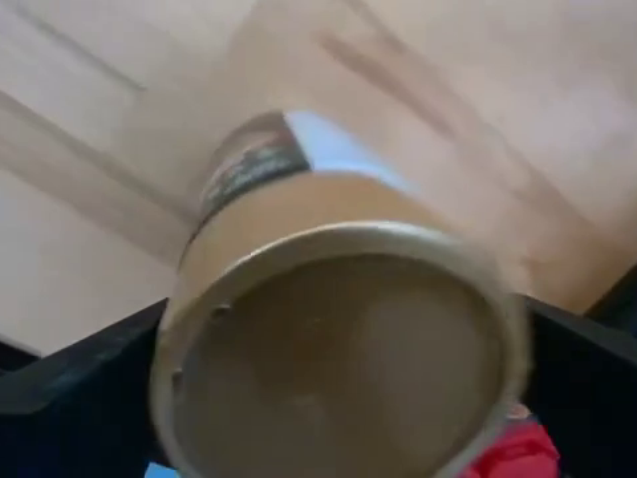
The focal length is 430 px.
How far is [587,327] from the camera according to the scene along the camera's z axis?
0.088 metres

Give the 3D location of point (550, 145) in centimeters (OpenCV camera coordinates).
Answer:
(9.4, -3.8, 17.6)

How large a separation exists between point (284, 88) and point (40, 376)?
119mm

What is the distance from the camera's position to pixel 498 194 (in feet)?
0.596

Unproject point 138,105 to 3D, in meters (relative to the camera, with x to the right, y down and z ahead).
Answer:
(-0.062, -0.046, 0.146)

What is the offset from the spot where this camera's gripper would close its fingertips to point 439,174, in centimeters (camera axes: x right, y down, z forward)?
(3.9, -4.4, 6.5)

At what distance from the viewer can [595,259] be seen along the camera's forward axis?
0.203 metres

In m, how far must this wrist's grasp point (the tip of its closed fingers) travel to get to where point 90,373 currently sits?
0.063

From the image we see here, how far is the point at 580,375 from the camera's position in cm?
8.4

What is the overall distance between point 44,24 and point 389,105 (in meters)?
0.116

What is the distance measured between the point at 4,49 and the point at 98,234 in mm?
67

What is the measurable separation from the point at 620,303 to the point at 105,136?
234mm

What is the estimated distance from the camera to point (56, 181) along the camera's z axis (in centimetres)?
15.3

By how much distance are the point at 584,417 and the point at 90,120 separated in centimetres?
16.2

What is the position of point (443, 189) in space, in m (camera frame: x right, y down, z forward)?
(0.051, -0.020, 0.177)

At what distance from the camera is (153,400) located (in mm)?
72

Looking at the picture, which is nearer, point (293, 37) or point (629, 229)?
point (293, 37)

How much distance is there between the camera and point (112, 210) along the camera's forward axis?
160mm

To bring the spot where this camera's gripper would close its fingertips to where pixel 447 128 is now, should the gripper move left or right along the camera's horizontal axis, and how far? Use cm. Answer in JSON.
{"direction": "right", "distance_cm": 4.1}

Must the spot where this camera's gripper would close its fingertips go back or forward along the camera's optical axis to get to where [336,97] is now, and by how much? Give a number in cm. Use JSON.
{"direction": "forward", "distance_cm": 4.6}

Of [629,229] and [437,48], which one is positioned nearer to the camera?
[437,48]

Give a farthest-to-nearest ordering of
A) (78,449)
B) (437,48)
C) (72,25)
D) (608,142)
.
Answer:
1. (608,142)
2. (437,48)
3. (72,25)
4. (78,449)

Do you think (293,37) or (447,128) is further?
(447,128)

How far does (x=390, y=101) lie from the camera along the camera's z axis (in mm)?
159

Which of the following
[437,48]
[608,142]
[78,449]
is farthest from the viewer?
[608,142]

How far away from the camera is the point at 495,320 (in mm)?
77

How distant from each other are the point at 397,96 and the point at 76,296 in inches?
5.84
